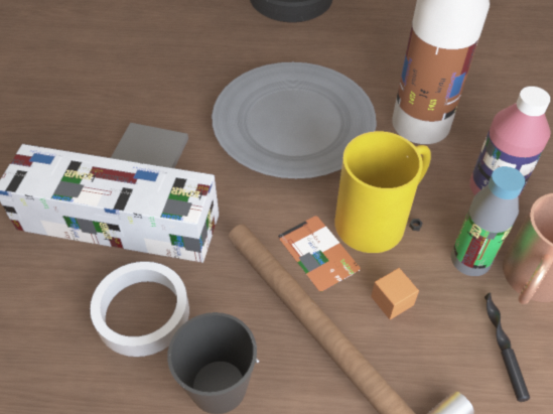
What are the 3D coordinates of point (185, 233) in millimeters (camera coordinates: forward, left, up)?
(641, 93, -27)

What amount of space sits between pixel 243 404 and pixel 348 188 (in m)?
0.233

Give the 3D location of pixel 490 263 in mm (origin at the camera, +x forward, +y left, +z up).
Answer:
(656, -227, -60)

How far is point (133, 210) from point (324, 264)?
0.211 m

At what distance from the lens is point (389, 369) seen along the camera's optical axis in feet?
1.991

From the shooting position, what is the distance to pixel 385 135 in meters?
0.650

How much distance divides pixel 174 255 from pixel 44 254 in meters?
0.142

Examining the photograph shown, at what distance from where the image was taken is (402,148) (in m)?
0.652

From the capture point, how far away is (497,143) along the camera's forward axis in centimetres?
66.6

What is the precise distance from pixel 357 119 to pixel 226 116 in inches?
6.63

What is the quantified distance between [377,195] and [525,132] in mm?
177

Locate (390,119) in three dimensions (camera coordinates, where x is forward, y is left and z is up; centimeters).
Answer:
(81.6, -15.0, 11.5)

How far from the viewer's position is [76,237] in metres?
0.692

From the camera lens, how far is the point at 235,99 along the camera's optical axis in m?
0.821

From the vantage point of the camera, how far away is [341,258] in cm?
68.4

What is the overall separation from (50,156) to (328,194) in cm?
31.3

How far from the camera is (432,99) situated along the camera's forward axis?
0.729 metres

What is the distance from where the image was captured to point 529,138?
2.115 ft
